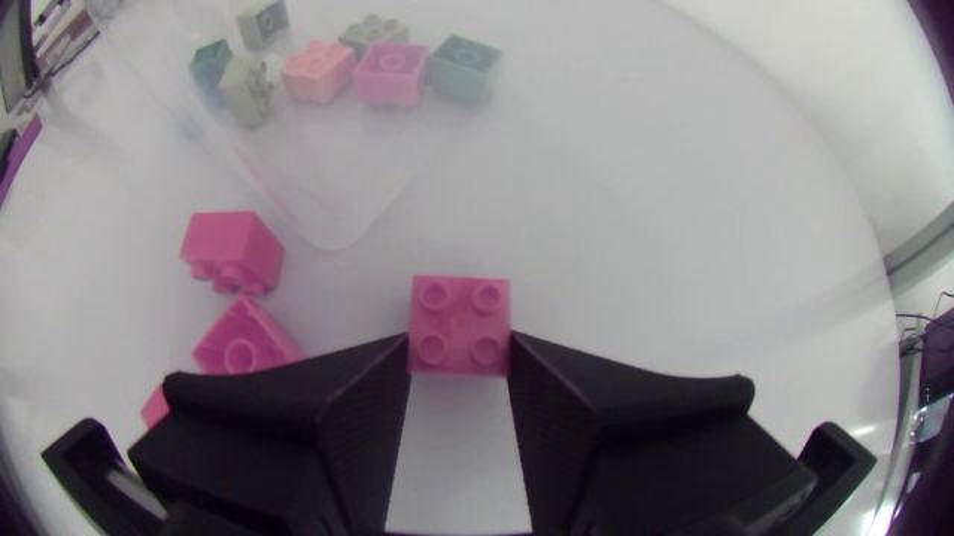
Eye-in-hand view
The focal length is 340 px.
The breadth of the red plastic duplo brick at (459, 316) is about 0.030 metres.
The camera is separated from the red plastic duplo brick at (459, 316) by 0.101 metres.
